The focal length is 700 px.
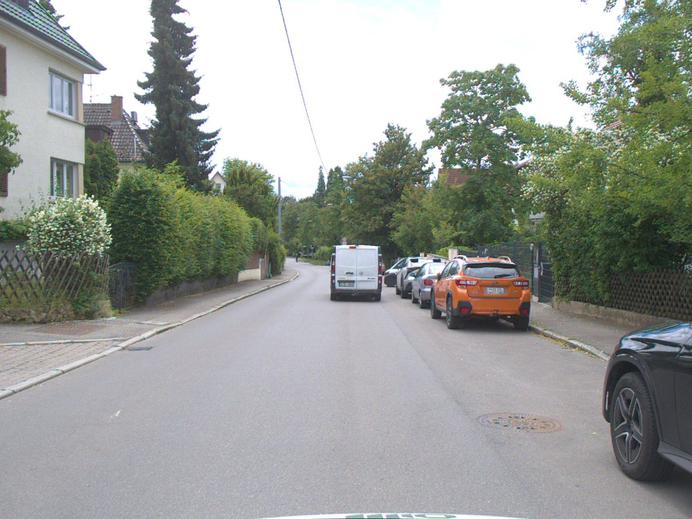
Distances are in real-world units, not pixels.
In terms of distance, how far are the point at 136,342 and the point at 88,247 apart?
3.67 meters

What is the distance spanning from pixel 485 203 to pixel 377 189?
32.4 metres

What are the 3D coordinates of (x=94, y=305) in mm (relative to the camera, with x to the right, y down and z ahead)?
(-5676, 978, 15923)

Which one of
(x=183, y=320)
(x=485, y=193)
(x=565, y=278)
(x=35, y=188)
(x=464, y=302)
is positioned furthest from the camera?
(x=485, y=193)

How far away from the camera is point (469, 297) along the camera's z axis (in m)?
15.1

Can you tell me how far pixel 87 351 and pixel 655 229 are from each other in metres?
11.0

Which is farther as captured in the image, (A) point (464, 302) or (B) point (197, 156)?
(B) point (197, 156)

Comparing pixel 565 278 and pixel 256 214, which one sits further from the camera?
pixel 256 214

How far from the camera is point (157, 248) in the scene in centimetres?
1968

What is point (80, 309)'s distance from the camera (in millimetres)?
15468

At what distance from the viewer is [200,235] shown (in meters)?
23.8

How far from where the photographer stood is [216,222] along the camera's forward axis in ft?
88.6

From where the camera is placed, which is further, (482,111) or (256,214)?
(256,214)

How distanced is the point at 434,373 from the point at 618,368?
13.7 ft

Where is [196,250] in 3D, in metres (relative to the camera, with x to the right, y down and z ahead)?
(-5.21, -0.31, 24.43)

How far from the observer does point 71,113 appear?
80.7ft

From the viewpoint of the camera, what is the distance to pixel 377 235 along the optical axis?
76110 millimetres

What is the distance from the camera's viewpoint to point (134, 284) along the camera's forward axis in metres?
19.7

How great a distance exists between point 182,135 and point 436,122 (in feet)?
52.6

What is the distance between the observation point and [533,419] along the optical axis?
22.2 feet

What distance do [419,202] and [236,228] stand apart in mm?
31089

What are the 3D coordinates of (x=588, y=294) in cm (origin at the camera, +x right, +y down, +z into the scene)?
(609, 85, 1741)

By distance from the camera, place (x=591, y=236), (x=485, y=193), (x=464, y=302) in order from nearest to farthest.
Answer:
(x=464, y=302)
(x=591, y=236)
(x=485, y=193)
